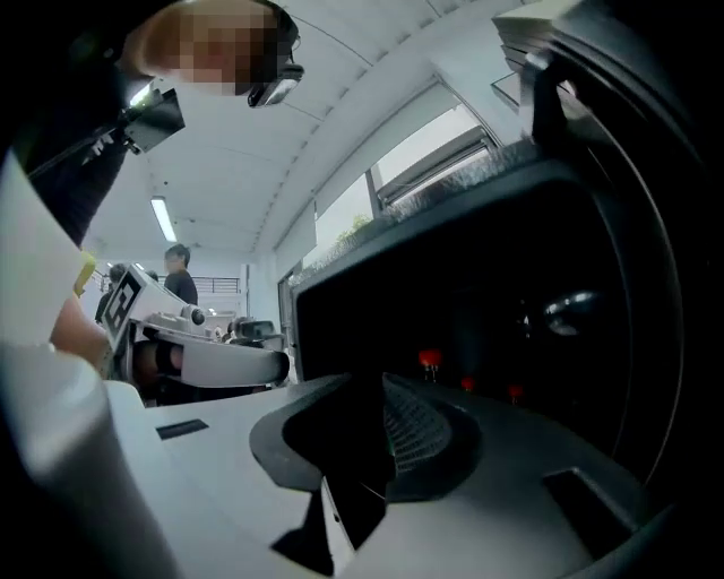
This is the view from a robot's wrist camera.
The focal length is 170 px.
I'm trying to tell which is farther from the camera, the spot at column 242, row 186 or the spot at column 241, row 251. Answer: spot at column 241, row 251
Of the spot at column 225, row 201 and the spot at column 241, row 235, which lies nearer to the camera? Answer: spot at column 225, row 201
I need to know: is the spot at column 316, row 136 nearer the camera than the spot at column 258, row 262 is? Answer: Yes
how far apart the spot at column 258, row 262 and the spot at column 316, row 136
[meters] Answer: 2.91
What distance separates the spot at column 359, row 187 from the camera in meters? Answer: 1.43
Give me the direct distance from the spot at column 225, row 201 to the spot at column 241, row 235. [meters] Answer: 1.01
